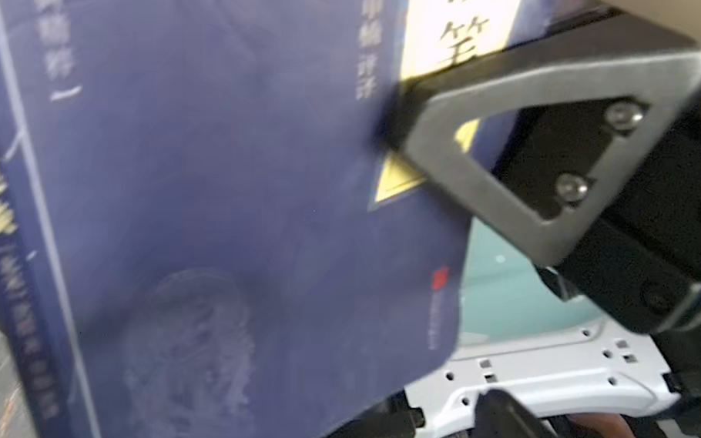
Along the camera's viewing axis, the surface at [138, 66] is 72 mm out.
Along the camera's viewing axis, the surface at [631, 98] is 145 mm out.
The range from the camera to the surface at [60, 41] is 62 mm.
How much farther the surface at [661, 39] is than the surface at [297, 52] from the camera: 48 mm.
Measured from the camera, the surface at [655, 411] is 481 mm away.
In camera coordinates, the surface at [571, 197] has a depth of 157 mm.
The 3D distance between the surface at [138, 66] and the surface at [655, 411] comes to 499 mm.
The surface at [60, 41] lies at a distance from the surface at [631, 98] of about 135 mm.
